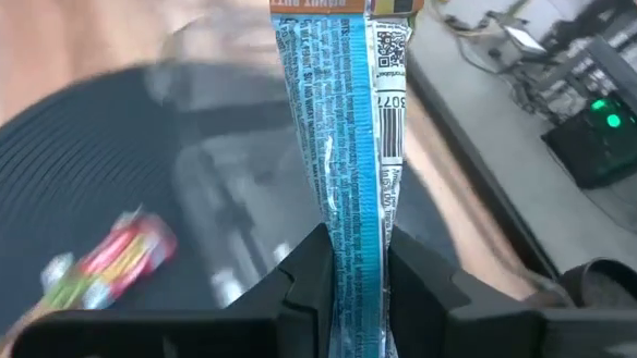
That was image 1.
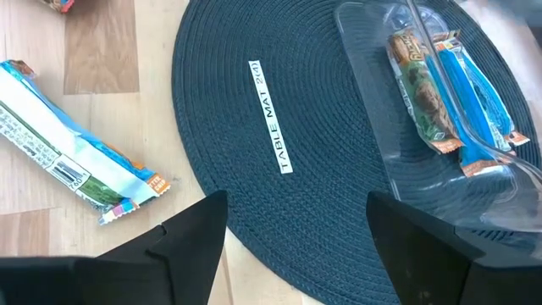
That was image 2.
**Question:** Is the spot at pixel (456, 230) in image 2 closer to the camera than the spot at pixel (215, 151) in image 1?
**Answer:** yes

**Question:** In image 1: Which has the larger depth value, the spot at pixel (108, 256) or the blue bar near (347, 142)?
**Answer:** the spot at pixel (108, 256)

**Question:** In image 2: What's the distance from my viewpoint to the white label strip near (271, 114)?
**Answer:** around 207 mm

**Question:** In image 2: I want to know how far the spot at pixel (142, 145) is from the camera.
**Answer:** around 175 mm

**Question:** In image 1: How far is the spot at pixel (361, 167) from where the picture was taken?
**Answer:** around 85 mm

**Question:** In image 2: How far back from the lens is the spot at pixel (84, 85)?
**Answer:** around 178 mm

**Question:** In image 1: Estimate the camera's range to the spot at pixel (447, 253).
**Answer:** around 330 mm

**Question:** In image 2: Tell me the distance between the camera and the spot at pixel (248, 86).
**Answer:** around 210 mm

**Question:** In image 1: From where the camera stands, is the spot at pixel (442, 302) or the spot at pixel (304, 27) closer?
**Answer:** the spot at pixel (442, 302)

